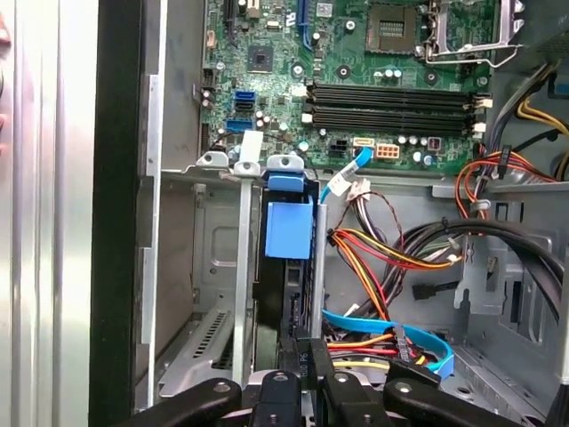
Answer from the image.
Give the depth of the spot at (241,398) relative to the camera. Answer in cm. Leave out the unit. 10.3
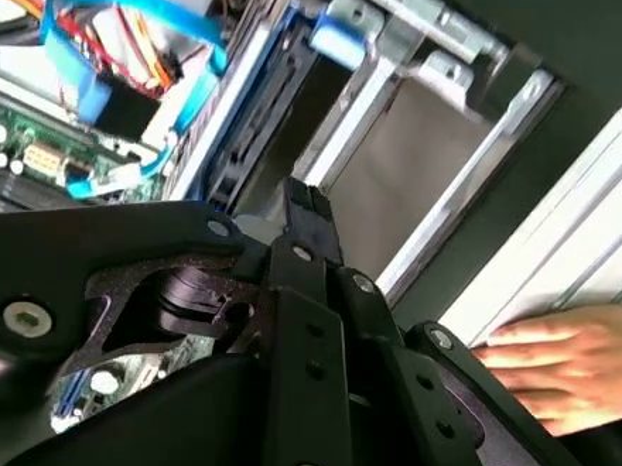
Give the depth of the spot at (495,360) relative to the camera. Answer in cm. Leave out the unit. 43.4
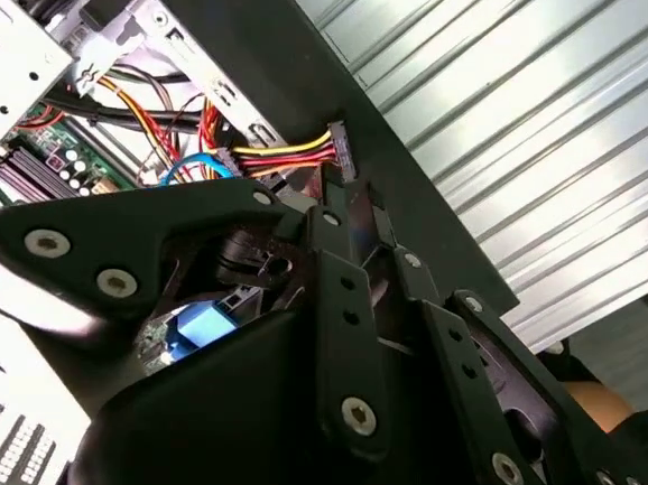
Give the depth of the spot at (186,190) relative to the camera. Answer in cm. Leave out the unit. 9.9
